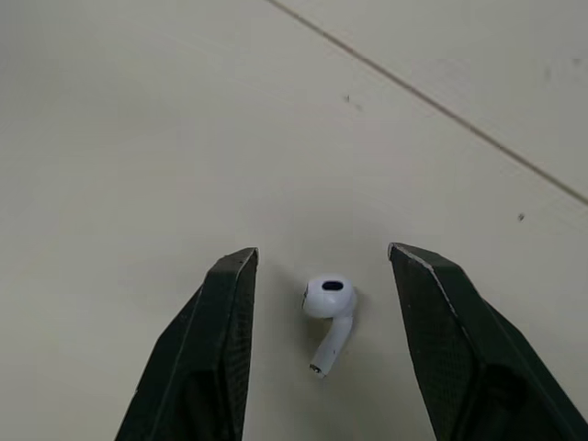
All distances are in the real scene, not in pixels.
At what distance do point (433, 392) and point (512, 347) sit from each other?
0.77 inches

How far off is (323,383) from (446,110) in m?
0.12

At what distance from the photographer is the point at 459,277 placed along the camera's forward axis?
0.239 feet

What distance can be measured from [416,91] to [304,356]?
124mm

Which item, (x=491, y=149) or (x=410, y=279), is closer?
(x=410, y=279)

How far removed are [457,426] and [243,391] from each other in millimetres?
42

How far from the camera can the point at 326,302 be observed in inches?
4.10

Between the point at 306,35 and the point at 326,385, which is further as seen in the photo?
the point at 306,35

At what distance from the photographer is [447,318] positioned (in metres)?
0.07

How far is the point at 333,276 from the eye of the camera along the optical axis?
11.2 cm

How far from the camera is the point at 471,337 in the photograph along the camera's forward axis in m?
0.06

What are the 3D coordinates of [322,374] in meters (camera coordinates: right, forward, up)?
(0.008, 0.100, -0.044)

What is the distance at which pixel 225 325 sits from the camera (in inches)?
2.56

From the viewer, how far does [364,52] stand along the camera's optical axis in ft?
0.55

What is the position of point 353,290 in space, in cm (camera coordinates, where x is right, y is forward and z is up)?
(1.8, 10.8, -2.1)

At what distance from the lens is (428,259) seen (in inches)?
3.23

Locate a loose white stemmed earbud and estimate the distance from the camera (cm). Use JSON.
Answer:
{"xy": [329, 298], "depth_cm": 10.4}
